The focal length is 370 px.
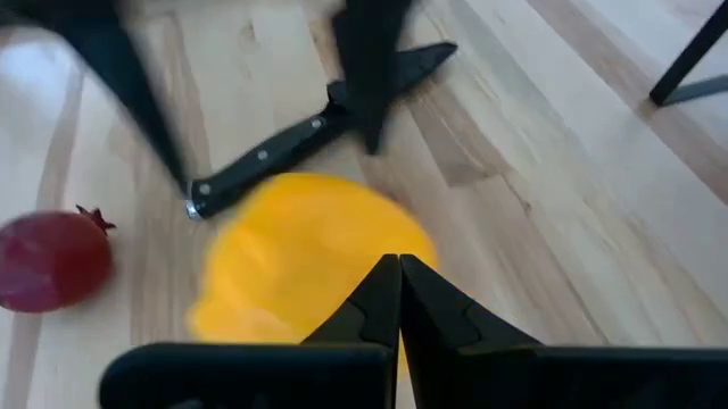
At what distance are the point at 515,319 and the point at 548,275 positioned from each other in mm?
29

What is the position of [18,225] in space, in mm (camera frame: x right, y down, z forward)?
(-157, 9, 167)

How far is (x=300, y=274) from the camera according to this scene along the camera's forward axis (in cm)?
11.3

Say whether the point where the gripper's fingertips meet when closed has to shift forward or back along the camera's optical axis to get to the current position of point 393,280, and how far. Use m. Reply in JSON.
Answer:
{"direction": "back", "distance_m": 0.023}

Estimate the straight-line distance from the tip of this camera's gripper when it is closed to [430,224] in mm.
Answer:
92

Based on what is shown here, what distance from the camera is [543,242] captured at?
0.188 m

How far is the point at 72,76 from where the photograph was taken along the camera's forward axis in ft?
0.933

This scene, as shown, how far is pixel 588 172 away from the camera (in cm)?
20.8

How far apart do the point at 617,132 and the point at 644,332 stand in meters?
0.120

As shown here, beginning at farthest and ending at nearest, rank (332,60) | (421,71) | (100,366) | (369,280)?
(332,60) → (421,71) → (100,366) → (369,280)

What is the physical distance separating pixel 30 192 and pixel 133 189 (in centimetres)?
6.7

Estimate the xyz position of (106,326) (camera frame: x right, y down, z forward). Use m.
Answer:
(-0.126, 0.059, 0.179)

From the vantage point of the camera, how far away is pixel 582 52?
0.857ft

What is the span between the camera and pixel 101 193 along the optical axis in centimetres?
22.3

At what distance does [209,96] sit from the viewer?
26.2 cm

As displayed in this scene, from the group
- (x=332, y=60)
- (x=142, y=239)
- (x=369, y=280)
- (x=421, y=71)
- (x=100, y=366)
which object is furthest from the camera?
(x=332, y=60)

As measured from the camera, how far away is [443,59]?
0.837ft

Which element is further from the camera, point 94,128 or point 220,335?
point 94,128

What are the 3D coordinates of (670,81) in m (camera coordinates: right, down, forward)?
(0.183, -0.074, 0.219)

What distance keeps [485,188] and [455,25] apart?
0.152 meters

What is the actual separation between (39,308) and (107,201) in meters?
0.072

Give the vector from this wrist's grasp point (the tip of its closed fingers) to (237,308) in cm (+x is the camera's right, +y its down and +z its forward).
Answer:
(-4.8, 1.2, 0.0)

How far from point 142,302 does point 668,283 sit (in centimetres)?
25.5

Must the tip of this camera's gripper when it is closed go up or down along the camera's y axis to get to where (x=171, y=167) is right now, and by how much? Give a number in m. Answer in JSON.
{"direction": "up", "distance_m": 0.031}

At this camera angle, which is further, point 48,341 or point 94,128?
point 94,128

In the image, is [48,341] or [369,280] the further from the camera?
[48,341]

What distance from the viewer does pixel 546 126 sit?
8.96 inches
